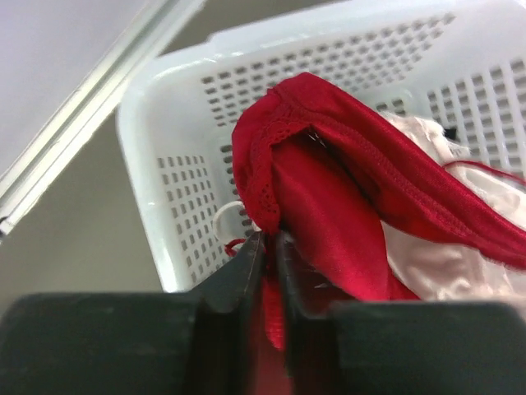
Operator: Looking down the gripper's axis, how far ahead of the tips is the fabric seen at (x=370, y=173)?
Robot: 1.1 inches
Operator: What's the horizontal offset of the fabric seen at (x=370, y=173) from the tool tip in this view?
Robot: right 1.9 inches
